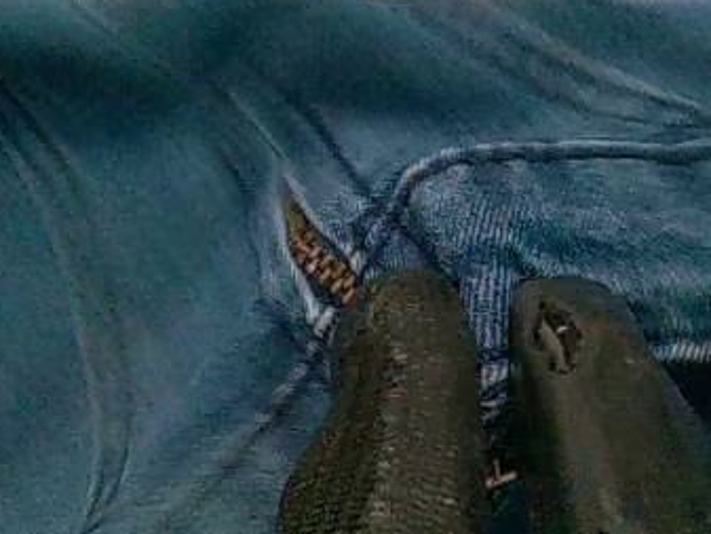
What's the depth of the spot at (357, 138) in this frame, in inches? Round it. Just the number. 5
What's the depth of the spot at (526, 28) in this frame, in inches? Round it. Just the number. 5
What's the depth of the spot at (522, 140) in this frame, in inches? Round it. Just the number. 5
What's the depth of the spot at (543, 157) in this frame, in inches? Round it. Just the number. 5
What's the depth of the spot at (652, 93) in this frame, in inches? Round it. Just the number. 5
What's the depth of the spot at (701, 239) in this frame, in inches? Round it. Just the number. 4
